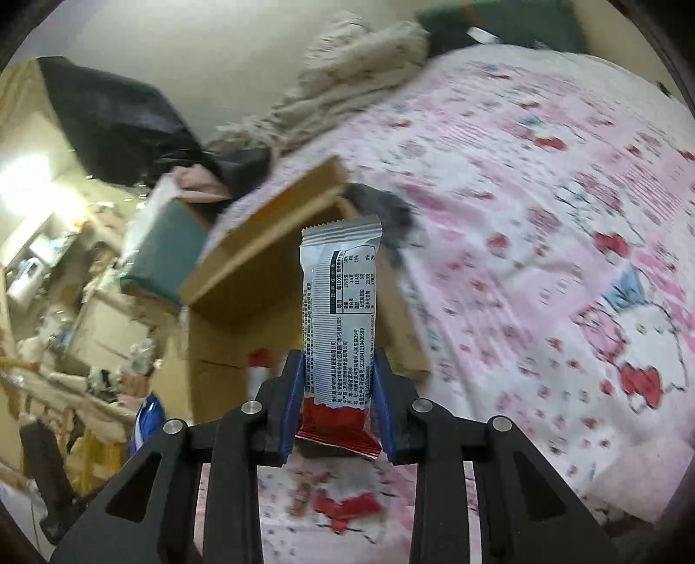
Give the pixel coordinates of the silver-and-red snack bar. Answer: (341, 321)
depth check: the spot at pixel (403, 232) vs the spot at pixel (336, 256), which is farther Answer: The spot at pixel (403, 232).
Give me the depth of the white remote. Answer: Not visible.
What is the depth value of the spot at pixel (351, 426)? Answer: About 10 centimeters.
